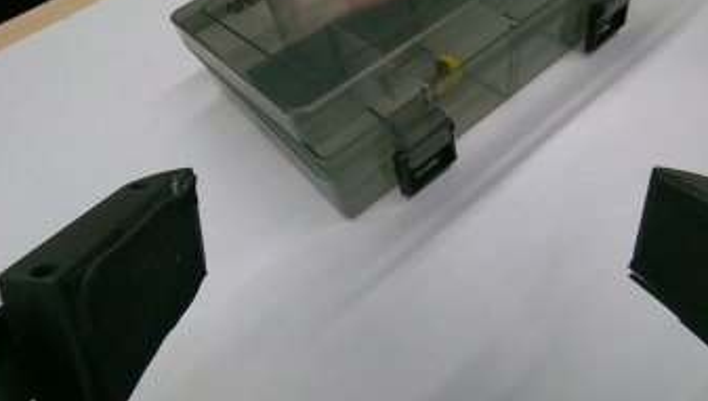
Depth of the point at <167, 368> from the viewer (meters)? 0.171 m
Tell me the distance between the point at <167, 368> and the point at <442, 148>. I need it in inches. 5.2 in
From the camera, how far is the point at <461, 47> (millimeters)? 162 mm
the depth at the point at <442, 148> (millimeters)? 180 mm
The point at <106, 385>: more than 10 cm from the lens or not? no
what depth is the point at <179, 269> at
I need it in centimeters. 8.8 cm
